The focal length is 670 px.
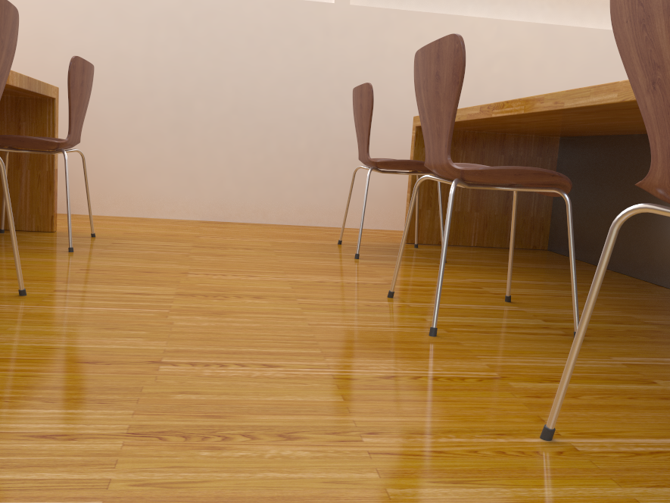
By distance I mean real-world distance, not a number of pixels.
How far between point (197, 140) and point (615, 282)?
2.19 m

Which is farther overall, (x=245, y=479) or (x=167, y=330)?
(x=167, y=330)

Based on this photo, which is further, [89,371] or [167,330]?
[167,330]

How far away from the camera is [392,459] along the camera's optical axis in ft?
2.98

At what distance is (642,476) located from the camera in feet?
3.00

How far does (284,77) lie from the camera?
11.8 feet

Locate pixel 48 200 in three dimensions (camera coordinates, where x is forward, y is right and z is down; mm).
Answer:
(2781, -1201, -214)

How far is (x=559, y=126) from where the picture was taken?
253 cm

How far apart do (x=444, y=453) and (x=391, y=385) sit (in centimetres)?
27

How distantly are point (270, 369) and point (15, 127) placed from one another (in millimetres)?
2034

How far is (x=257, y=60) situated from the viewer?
3.57 metres

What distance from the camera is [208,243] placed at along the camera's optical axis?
9.19 ft

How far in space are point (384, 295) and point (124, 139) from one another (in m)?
2.11

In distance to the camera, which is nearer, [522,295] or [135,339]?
[135,339]

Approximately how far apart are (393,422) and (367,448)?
11cm

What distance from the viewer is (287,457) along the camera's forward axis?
0.89 metres

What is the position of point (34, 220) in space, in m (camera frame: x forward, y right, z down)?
(2.79, -1.26, -0.13)

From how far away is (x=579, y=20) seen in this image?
159 inches

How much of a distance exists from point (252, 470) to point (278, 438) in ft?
0.35

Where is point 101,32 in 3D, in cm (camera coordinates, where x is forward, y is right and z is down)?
(342, -121, -113)

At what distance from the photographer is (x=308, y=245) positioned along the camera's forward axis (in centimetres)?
294

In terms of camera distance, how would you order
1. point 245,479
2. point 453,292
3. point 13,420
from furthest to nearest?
point 453,292
point 13,420
point 245,479

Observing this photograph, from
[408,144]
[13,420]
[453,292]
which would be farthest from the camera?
[408,144]
